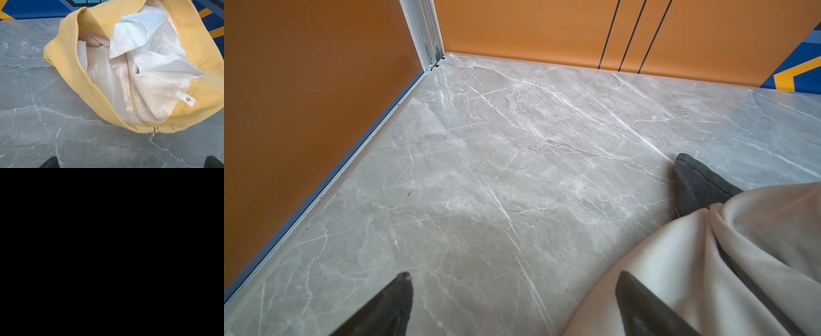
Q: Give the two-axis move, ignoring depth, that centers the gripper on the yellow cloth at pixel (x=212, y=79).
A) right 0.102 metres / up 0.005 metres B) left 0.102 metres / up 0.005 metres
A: A
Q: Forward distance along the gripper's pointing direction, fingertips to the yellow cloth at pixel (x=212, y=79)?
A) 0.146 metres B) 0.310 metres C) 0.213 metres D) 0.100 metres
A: D
